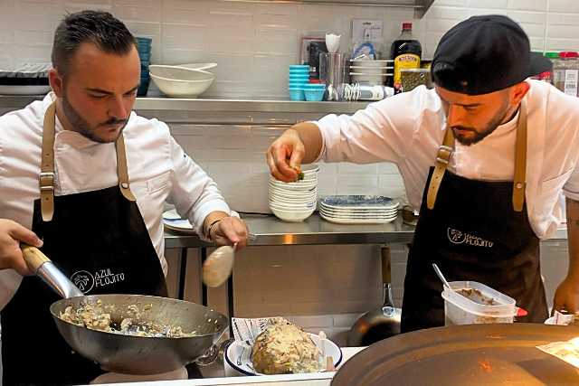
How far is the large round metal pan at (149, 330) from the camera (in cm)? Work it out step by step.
Edge pixels: (52, 318), (227, 327)
Physical size ≈ 32.6 cm
Apparent size = √((227 − 52)² + (327 − 318)²) = 175 px
Focal length ≈ 630 px
Depth = focal length × physical size ÷ apparent size = 630 × 32.6 ÷ 175 = 117.4 cm
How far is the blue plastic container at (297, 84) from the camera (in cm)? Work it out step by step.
Edge pixels: (288, 83), (307, 83)
Physical size ≈ 9.2 cm
Apparent size = 307 − 288 = 19 px
Depth = focal length × physical size ÷ apparent size = 630 × 9.2 ÷ 19 = 305.1 cm
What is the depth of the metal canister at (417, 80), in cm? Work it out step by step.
Edge pixels: (400, 79), (431, 80)
Physical size ≈ 14.7 cm
Apparent size = √((431 − 400)² + (80 − 79)²) = 31 px
Depth = focal length × physical size ÷ apparent size = 630 × 14.7 ÷ 31 = 298.7 cm
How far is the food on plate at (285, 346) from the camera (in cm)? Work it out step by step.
Edge pixels: (251, 349), (318, 349)
Physical size ≈ 15.1 cm
Apparent size = 318 − 251 = 67 px
Depth = focal length × physical size ÷ apparent size = 630 × 15.1 ÷ 67 = 142.0 cm
